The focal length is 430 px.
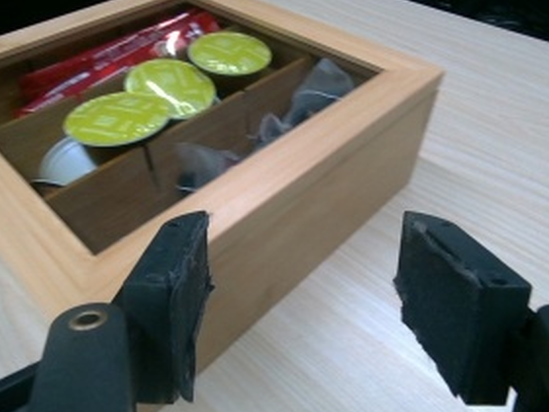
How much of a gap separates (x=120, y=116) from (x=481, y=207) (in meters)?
0.235

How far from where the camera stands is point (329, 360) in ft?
0.698

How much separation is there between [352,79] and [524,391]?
8.51 inches

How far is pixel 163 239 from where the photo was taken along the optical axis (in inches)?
3.35

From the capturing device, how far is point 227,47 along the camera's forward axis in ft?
0.926

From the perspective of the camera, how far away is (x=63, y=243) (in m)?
0.152

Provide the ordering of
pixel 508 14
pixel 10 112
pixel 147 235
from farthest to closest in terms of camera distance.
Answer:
pixel 508 14 → pixel 10 112 → pixel 147 235

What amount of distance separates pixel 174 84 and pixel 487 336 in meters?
0.232

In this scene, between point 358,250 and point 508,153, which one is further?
point 508,153

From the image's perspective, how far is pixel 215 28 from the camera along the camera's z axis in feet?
1.009

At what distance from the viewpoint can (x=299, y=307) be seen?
23.4 cm

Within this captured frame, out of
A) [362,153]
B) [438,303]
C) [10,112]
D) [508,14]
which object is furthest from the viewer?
[508,14]

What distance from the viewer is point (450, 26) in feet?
1.595

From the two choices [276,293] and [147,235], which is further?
[276,293]

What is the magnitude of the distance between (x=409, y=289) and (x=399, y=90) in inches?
6.19

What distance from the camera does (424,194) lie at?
29.7 cm

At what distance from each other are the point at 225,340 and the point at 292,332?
0.036 metres

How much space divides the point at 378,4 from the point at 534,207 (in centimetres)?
34.6

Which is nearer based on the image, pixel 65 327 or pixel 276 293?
pixel 65 327

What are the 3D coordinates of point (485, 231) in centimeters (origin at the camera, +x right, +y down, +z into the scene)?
(13.5, 1.6, 27.3)

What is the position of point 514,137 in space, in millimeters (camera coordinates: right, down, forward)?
(192, -55, 342)

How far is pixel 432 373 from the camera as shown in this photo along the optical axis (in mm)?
208

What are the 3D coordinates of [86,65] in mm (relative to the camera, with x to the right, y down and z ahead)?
(-127, -95, 286)
